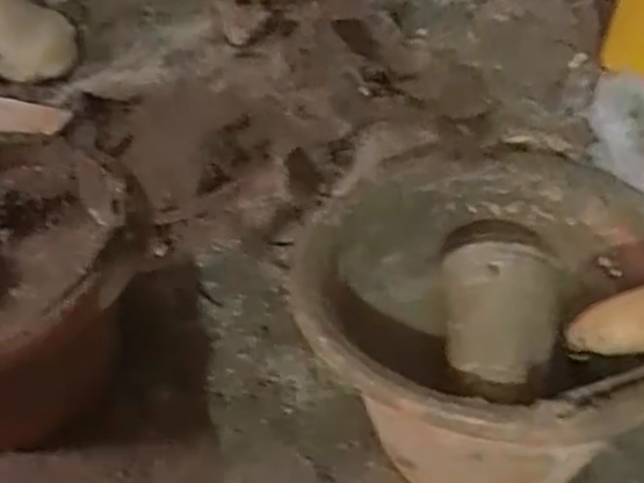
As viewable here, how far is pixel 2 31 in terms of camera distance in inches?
41.37

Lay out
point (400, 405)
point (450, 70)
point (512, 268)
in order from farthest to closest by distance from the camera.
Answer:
point (450, 70) > point (512, 268) > point (400, 405)

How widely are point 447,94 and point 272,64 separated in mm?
232

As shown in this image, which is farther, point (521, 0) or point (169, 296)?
point (521, 0)

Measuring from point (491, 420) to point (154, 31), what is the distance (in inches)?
35.57

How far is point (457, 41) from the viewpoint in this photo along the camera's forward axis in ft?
3.291

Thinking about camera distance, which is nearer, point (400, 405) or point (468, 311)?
point (400, 405)

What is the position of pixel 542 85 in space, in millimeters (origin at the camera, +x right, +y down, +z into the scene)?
(300, -212, 1004)

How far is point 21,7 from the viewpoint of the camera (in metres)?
1.095

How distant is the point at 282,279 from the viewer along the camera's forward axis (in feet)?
2.217

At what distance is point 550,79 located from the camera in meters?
1.008

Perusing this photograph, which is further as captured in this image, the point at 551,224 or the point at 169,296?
the point at 169,296

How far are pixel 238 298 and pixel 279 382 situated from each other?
9.3cm

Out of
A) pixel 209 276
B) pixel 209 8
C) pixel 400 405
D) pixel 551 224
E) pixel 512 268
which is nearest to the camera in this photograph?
pixel 400 405

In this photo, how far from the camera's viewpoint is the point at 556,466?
46.5 cm

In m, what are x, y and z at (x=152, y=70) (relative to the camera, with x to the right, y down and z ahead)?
(-0.238, -0.241, 1.038)

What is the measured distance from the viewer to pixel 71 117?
91.8cm

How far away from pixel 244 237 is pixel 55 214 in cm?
18.6

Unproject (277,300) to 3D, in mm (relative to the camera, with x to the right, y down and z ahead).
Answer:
(-39, 51, 660)

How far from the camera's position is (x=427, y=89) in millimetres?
1010

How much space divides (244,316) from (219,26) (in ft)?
1.788

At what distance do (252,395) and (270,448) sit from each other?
50 mm

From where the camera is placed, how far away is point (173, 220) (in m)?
0.778
